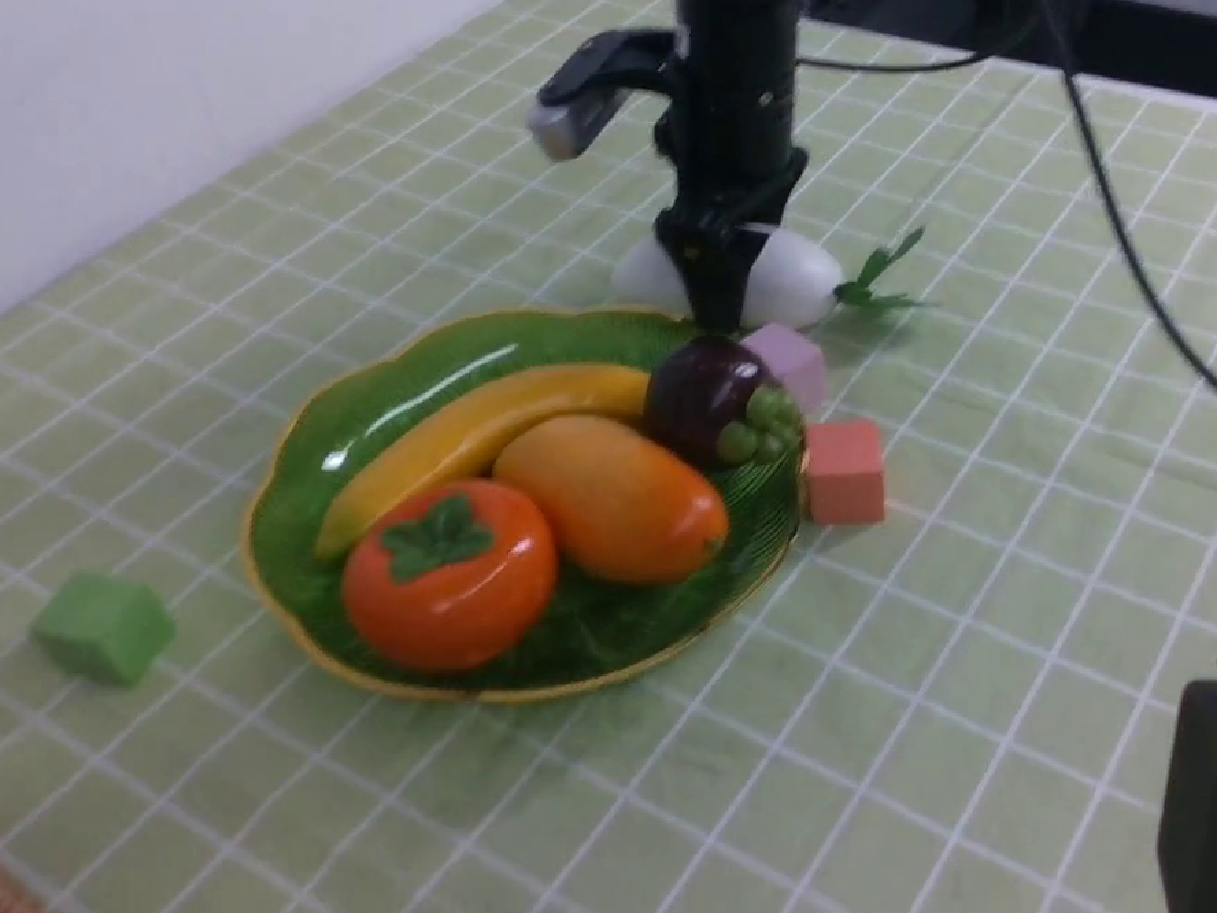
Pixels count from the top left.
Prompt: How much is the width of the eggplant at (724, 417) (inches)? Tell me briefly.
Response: The width of the eggplant at (724, 417) is 2.2 in.

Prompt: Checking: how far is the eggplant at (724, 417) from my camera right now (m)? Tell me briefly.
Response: In this image, the depth of the eggplant at (724, 417) is roughly 0.541 m.

